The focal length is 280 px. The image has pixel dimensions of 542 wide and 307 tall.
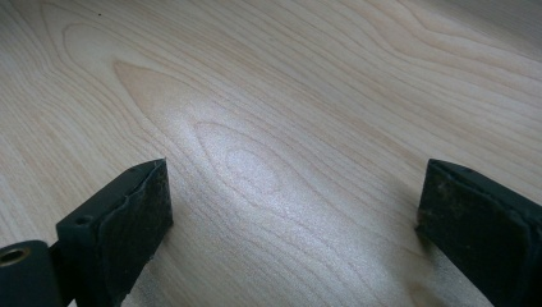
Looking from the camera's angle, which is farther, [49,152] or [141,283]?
[49,152]

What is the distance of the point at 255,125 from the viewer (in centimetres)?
11.6

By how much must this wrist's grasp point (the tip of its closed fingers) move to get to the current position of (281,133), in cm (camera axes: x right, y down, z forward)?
(-0.4, -1.5, 0.1)

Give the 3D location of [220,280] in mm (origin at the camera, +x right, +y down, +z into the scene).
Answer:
(-16, 41, 88)

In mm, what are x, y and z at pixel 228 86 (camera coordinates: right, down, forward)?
(-19, -30, 126)

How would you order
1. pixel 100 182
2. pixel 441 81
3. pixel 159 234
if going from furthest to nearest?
1. pixel 441 81
2. pixel 100 182
3. pixel 159 234

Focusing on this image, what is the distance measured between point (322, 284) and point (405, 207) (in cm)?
4.0

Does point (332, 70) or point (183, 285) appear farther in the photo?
point (332, 70)

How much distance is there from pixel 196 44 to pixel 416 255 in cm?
13.2

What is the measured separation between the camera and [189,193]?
0.102 meters

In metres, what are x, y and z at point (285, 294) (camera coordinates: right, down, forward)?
(0.005, 0.044, 0.086)

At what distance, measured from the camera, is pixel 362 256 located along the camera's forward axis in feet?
0.300

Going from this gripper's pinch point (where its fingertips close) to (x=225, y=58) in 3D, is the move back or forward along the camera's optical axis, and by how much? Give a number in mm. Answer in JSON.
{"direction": "forward", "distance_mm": 22}

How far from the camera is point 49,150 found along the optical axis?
4.39 inches

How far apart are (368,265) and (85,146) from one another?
0.116 meters

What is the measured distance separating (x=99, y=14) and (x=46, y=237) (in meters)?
0.120

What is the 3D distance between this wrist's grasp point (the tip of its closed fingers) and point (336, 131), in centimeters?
2.4

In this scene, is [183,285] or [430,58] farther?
[430,58]

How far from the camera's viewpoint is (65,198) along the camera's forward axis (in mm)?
102

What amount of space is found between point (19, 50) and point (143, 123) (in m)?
0.085

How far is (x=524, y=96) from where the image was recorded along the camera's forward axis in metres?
0.122

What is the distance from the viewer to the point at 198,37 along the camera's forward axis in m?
0.142

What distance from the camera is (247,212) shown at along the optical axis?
99mm

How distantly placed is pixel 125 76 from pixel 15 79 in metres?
0.051

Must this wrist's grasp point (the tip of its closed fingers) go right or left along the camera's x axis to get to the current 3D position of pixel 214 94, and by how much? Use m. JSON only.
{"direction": "left", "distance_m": 0.034}

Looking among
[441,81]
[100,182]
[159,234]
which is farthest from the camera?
[441,81]

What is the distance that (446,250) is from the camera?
7.4 centimetres
